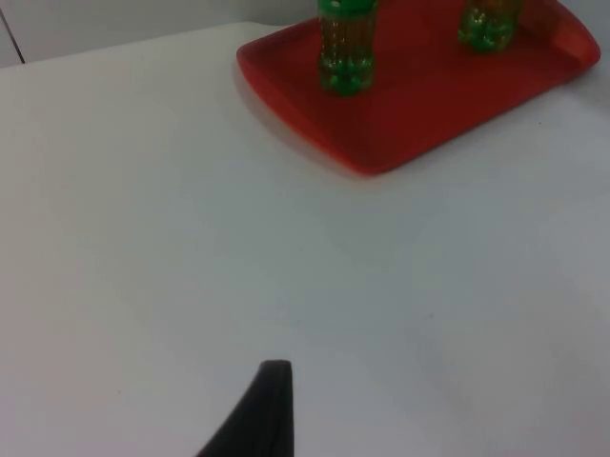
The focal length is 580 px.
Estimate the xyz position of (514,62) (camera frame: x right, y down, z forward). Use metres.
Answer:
(0.235, -0.202, 0.674)

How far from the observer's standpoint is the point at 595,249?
50.5 cm

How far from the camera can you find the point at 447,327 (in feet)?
1.496

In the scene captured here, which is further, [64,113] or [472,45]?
[472,45]

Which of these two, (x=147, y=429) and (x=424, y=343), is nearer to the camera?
(x=147, y=429)

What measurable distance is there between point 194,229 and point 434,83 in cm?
31.9

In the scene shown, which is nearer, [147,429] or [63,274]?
[147,429]

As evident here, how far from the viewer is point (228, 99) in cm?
64.3

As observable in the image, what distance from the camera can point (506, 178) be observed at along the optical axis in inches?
22.10

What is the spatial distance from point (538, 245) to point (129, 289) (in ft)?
1.143

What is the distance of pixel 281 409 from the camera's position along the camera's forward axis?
0.094 m

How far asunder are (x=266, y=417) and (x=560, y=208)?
508mm

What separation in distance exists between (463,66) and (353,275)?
32.3cm

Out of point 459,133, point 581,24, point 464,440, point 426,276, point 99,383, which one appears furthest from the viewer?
point 581,24

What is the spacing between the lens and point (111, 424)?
0.409 meters

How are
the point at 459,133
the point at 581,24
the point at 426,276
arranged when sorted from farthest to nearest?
the point at 581,24 → the point at 459,133 → the point at 426,276

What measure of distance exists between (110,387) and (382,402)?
197mm

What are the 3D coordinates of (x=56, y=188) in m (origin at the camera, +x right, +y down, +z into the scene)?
(-0.238, -0.047, 0.557)

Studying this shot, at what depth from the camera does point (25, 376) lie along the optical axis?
17.04 inches

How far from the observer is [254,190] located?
0.554m

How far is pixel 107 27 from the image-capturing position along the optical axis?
0.687 metres

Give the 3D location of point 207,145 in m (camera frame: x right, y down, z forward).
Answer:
(-0.103, -0.096, 0.596)

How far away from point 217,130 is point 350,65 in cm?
15.4
